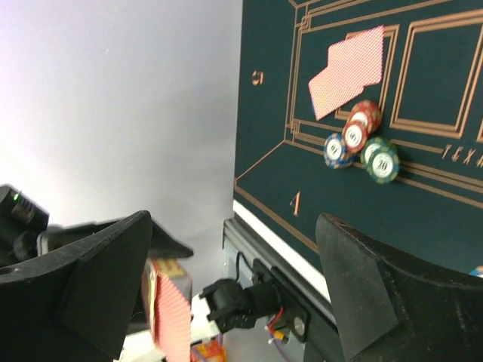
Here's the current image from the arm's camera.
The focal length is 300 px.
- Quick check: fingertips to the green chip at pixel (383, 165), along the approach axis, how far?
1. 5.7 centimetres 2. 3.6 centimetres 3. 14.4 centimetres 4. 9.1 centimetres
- 3
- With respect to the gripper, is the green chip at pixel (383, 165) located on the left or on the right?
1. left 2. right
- 2
